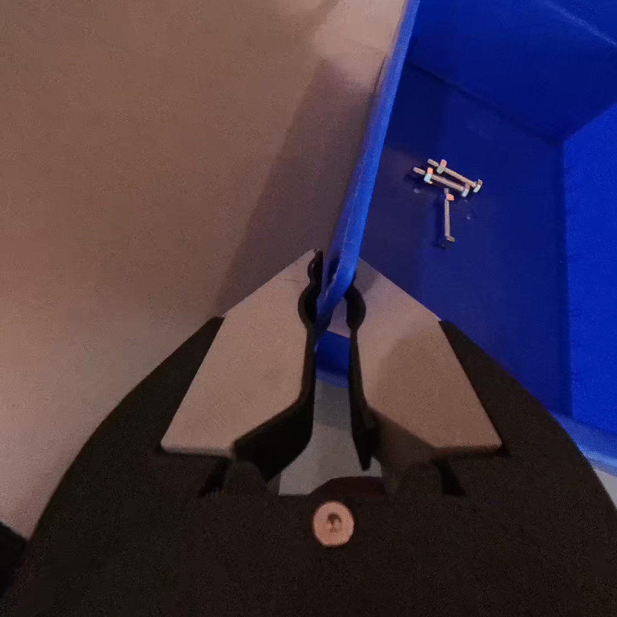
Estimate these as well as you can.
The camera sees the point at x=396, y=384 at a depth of 3.0 inches.
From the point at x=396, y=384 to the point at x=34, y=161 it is 8.4 inches.
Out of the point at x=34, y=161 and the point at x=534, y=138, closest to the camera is the point at x=34, y=161.
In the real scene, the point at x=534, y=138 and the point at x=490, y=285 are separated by 6.5 inches, point to point.
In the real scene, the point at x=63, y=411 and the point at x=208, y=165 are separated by 5.7 inches, point to point.
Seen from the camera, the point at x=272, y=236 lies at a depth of 8.1 inches.
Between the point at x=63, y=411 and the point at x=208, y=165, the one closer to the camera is the point at x=63, y=411.
